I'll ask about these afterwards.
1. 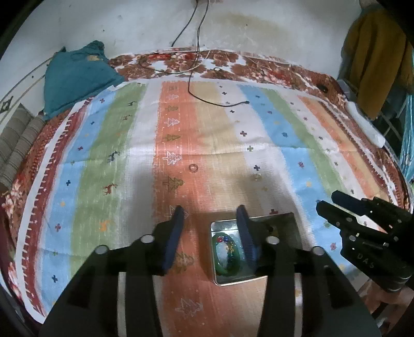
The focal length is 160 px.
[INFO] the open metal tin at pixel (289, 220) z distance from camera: 22.5 cm
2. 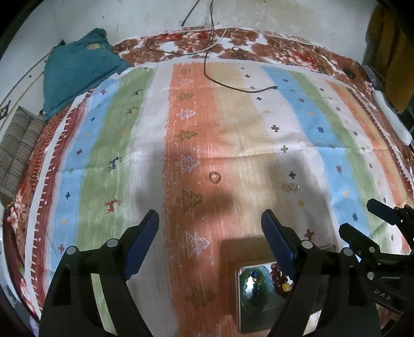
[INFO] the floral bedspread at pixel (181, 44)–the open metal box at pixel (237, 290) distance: 80.0 cm
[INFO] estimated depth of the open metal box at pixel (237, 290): 13.3 cm
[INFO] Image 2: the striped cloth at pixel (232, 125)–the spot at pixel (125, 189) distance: 24.3 cm
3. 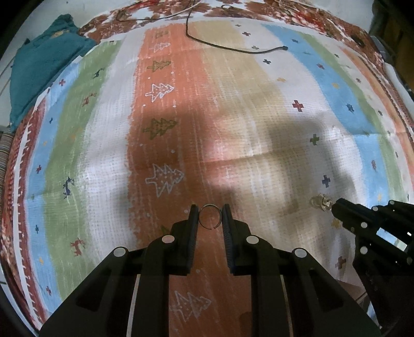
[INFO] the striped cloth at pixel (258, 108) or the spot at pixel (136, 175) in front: the spot at pixel (136, 175)
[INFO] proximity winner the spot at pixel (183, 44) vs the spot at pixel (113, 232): the spot at pixel (113, 232)
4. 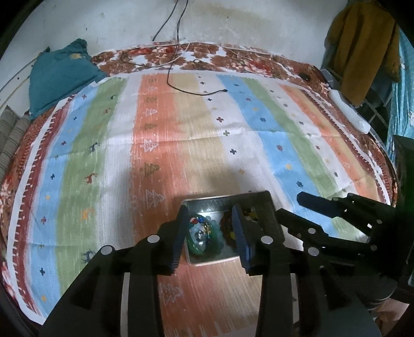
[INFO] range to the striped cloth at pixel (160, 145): 34.2 cm
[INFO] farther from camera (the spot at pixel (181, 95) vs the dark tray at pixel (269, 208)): the spot at pixel (181, 95)
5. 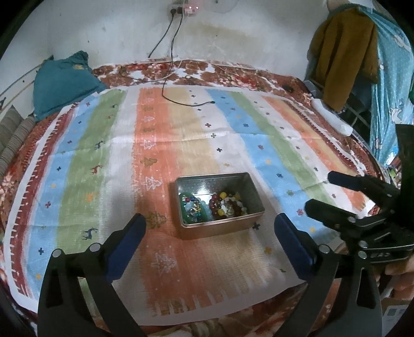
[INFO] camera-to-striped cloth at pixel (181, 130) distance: 45.9 cm
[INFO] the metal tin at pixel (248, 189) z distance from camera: 30.3 cm
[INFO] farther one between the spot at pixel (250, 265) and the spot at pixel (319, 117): the spot at pixel (319, 117)
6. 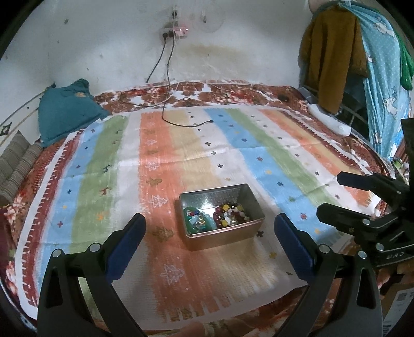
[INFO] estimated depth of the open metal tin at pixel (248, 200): 31.8 cm
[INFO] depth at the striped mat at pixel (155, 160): 44.5 cm
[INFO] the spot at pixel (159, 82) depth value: 93.5 cm
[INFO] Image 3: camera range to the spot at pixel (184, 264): 6.0 cm
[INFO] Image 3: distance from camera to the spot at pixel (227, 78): 20.4 cm
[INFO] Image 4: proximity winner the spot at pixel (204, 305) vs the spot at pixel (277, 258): the spot at pixel (277, 258)
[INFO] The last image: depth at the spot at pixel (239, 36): 82.6 cm
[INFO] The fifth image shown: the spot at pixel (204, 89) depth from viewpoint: 70.4 cm
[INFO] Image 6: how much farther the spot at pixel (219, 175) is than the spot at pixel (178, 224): 12.9 cm
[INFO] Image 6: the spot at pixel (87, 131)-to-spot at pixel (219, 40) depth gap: 30.2 cm
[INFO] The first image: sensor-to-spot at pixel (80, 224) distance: 22.1 cm
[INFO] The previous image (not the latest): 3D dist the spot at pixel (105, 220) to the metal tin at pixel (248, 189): 28.1 cm
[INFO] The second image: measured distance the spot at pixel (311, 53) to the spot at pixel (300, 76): 34.1 cm
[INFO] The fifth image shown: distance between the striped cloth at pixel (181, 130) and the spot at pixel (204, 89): 37.1 cm
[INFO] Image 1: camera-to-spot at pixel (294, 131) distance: 46.3 cm
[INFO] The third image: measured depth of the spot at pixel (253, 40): 24.4 cm
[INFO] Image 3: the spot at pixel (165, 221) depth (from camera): 14.6 cm
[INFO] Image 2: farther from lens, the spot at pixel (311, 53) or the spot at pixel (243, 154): the spot at pixel (311, 53)
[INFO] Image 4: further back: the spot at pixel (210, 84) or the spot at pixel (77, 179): the spot at pixel (210, 84)
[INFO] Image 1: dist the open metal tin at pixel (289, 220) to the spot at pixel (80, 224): 38.0 cm
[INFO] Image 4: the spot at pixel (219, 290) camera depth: 19.2 cm
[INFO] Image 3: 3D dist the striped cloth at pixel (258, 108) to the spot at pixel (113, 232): 22.4 cm
